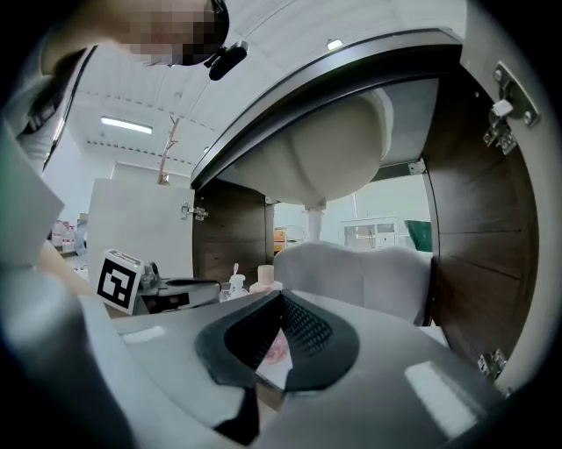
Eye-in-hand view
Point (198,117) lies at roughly 1.99m from the camera.
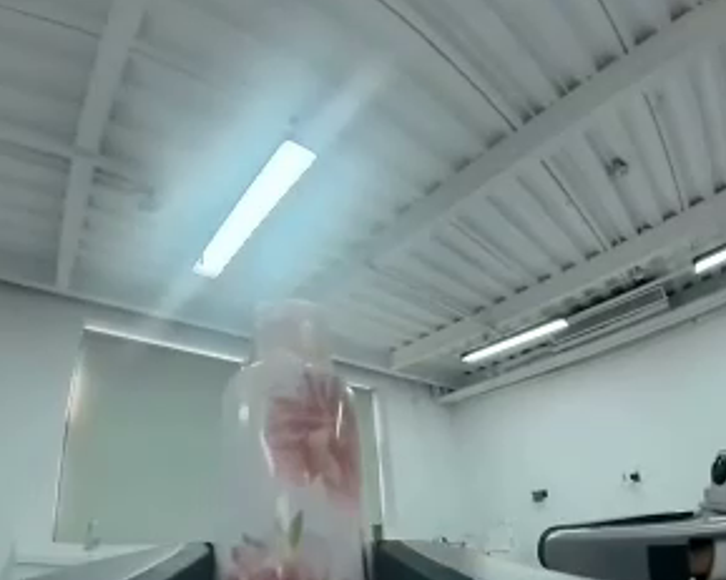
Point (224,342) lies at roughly 3.58m from the camera.
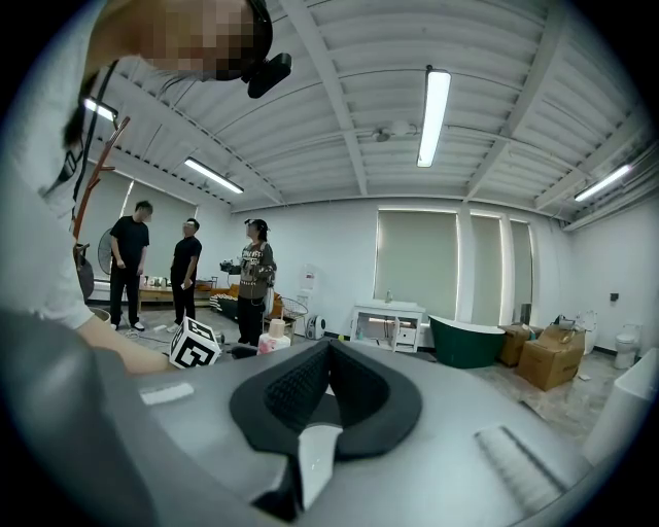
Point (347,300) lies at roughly 2.86m from the camera.
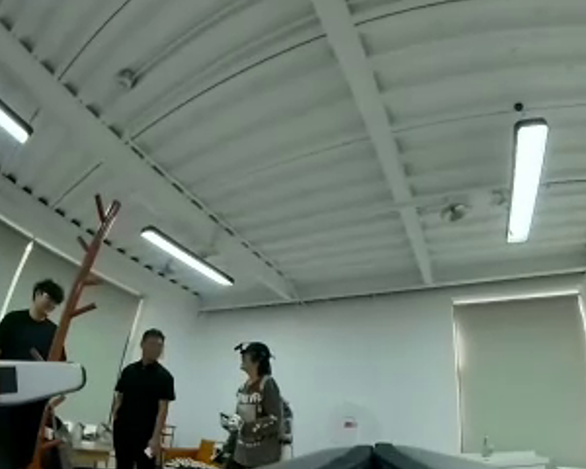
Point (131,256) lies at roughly 4.21m from the camera.
